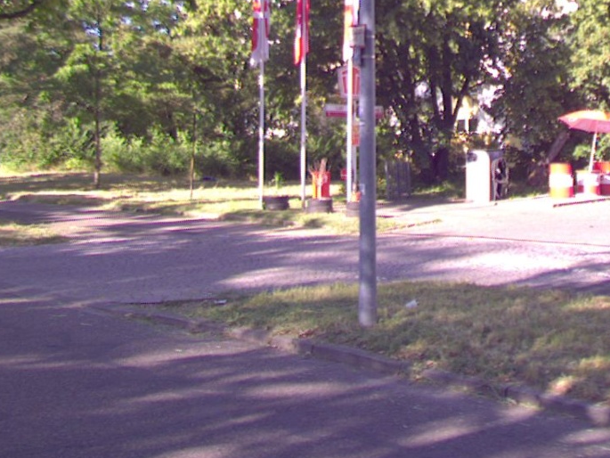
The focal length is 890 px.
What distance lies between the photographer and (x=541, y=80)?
80.8 ft

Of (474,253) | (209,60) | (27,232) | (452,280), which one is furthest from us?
(209,60)

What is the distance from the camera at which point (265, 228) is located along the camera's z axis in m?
18.9

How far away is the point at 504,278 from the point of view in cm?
1097

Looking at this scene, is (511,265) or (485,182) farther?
(485,182)

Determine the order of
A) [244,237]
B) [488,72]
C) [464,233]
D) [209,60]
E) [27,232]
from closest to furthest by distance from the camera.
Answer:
[464,233] < [244,237] < [27,232] < [488,72] < [209,60]

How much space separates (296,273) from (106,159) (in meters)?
33.8

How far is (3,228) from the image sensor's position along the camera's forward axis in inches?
810

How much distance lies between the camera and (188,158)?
4280cm

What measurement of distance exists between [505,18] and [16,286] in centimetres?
1533

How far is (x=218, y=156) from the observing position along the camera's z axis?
48802mm

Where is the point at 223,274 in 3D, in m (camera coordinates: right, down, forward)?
(-1.07, 0.60, 12.69)

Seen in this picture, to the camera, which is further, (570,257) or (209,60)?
(209,60)

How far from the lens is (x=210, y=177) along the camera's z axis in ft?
138

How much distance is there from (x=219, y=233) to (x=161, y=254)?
8.62 feet

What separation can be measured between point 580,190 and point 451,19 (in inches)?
237

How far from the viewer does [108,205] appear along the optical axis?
1140 inches

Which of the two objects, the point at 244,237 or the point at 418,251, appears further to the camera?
the point at 244,237

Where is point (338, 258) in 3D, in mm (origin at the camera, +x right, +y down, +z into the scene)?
(529, 428, 13448)

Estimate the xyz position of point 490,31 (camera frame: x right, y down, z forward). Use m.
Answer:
(5.13, -5.28, 23.90)

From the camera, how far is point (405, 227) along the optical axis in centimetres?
1754

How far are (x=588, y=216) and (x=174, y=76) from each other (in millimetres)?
25748

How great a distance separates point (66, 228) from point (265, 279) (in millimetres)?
9912
